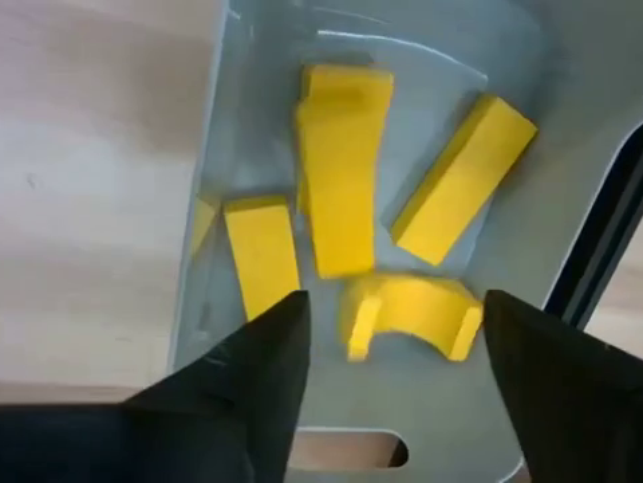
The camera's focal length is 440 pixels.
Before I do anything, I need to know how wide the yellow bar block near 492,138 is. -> Approximately 2.9 cm.
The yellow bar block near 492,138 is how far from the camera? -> The camera is 18.8 cm from the yellow bar block near 492,138.
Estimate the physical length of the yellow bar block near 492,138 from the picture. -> Probably 7.6 cm.
